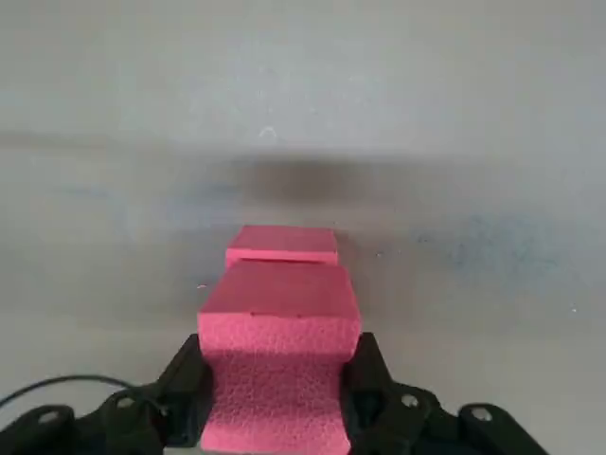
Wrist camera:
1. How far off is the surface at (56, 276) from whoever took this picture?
approximately 10.4 inches
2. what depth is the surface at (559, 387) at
approximately 11.1 inches
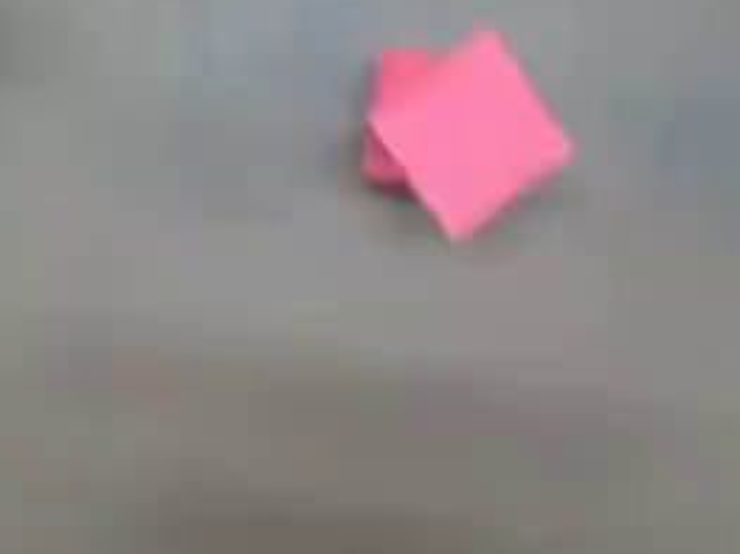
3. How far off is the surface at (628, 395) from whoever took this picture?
approximately 23.0 inches
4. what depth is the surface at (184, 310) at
approximately 22.4 inches
